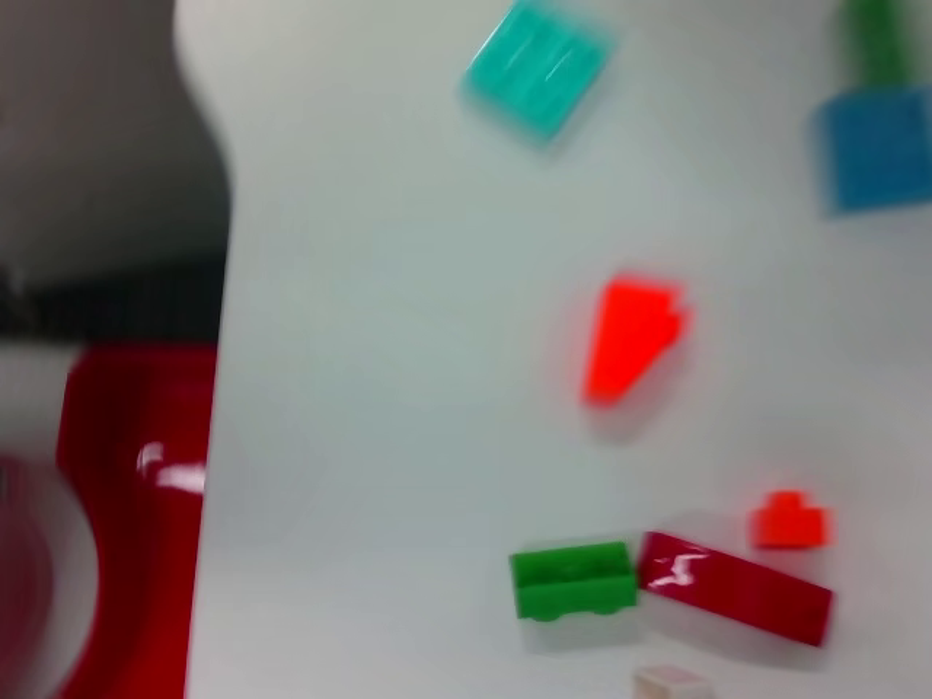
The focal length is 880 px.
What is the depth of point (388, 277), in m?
0.254
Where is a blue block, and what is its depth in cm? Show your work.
Location: (542, 58)
Endpoints: (493, 33), (582, 94)
Size in pixels = sqrt((582 - 493)^2 + (94 - 33)^2) = 108 px
Real size: about 3.1 cm
Depth = focal length * real size / size in pixels = 880 * 3.1 / 108 = 25.3 cm
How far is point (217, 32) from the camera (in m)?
0.270
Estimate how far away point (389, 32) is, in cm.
26.8
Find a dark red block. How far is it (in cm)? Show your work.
Location: (690, 574)
Endpoints: (641, 556), (827, 619)
Size in pixels = sqrt((827 - 641)^2 + (619 - 556)^2) = 196 px
Real size: about 4.8 cm
Depth = focal length * real size / size in pixels = 880 * 4.8 / 196 = 21.6 cm
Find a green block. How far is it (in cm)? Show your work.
Location: (580, 578)
Endpoints: (515, 589), (633, 575)
Size in pixels = sqrt((633 - 515)^2 + (589 - 575)^2) = 119 px
Real size: about 3.0 cm
Depth = focal length * real size / size in pixels = 880 * 3.0 / 119 = 22.2 cm
